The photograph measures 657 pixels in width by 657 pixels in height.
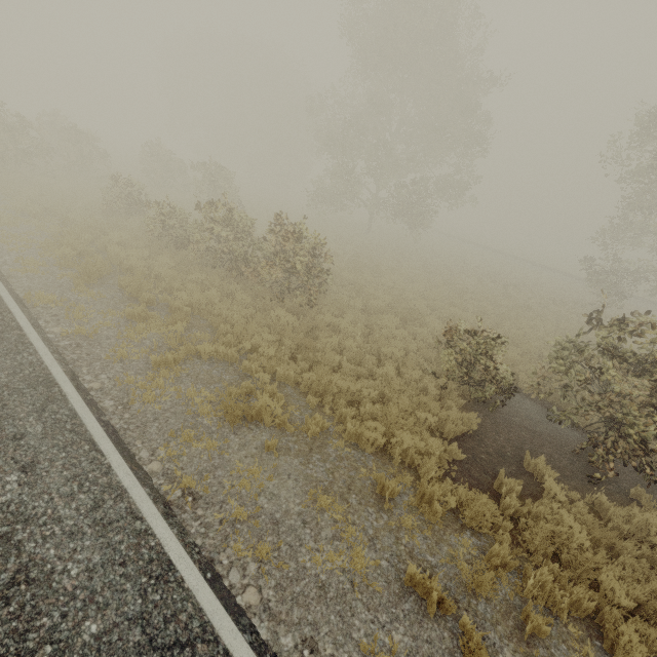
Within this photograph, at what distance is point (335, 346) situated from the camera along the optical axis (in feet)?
32.2

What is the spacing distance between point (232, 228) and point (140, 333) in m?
5.62

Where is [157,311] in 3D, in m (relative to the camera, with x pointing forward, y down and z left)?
(9.25, -0.48, 4.81)

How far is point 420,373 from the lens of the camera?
8945 millimetres

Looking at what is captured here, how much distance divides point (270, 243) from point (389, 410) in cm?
683

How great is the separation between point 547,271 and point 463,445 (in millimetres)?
34844

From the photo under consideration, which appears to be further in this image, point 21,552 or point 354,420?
point 354,420

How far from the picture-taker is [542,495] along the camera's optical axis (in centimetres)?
670

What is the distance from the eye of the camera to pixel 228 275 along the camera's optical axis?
1277cm

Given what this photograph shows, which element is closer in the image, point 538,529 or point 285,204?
point 538,529

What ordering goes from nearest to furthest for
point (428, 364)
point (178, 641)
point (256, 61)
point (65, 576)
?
point (178, 641)
point (65, 576)
point (428, 364)
point (256, 61)

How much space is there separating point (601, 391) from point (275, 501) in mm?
7874

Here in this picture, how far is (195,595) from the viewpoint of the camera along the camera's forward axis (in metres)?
3.62

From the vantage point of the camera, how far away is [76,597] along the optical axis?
3334 mm

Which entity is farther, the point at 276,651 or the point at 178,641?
the point at 276,651

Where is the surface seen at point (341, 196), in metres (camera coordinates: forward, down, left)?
(25.27, -10.15, -0.99)

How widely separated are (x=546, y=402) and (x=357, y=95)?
28.8 metres

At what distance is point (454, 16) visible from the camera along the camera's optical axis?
2127cm

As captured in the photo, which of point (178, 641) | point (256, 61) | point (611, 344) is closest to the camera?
point (178, 641)

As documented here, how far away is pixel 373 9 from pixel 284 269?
72.7ft
